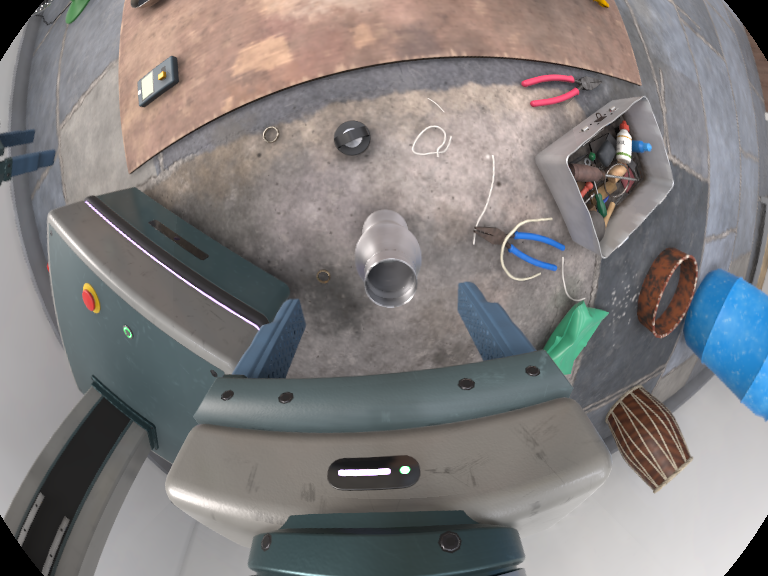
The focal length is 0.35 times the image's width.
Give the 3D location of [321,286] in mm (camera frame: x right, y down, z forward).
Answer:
(-120, -3, 505)

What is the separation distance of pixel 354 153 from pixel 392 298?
10.19 inches

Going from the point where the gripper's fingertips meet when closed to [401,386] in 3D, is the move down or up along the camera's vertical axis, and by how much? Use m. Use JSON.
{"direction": "down", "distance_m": 0.016}

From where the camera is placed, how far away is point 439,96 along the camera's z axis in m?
0.36

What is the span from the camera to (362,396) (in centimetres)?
6.8

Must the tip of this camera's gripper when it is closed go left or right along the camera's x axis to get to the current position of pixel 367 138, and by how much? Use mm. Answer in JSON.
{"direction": "left", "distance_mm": 23}

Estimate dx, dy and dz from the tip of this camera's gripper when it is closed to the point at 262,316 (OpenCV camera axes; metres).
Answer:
(-0.169, 0.030, 0.189)

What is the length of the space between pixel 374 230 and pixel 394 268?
0.09m

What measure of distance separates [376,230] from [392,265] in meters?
0.10

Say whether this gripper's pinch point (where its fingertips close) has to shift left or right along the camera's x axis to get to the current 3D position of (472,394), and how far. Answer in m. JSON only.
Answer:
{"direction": "right", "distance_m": 0.026}

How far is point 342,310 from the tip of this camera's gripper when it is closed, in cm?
37.4

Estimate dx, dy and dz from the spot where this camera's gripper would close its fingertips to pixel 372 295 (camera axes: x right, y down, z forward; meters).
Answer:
(-0.008, -0.003, 0.096)

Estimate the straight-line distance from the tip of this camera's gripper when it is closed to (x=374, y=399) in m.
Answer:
0.10

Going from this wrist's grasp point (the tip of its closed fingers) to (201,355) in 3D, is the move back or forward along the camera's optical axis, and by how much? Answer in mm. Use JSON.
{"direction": "forward", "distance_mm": 92}

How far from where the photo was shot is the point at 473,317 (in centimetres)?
13.3

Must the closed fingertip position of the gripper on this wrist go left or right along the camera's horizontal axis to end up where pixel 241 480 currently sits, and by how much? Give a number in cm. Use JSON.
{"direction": "left", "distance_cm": 2.9}

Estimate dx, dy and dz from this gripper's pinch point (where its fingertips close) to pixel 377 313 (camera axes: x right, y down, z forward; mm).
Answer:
(-10, 40, 368)

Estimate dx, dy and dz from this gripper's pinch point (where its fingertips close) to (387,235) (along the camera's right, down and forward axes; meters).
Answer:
(0.006, -0.065, 0.113)

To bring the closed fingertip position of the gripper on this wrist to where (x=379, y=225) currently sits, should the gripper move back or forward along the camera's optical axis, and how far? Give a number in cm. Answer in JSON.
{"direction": "forward", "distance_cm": 13.9}

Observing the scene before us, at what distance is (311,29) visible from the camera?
294 mm
